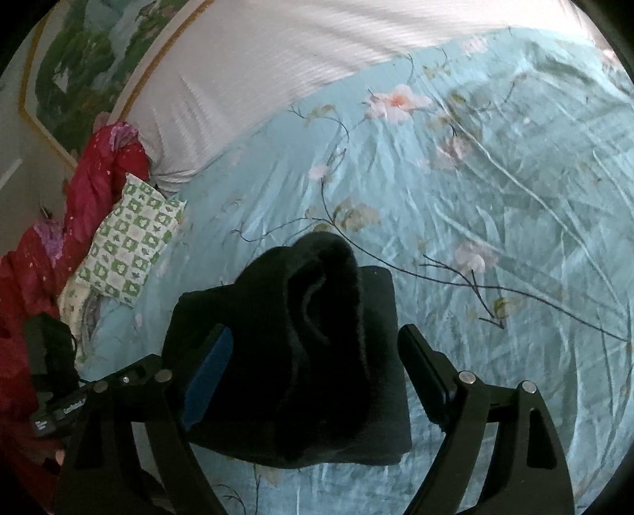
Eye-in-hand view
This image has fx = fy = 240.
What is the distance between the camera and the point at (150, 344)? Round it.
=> 0.36 m.
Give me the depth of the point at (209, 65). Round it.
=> 0.38 m.
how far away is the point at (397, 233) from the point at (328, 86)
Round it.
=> 0.40 m.
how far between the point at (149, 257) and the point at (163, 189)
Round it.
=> 0.31 m.
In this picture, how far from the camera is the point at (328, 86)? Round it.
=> 0.41 m.
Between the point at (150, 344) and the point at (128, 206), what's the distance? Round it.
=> 0.41 m.
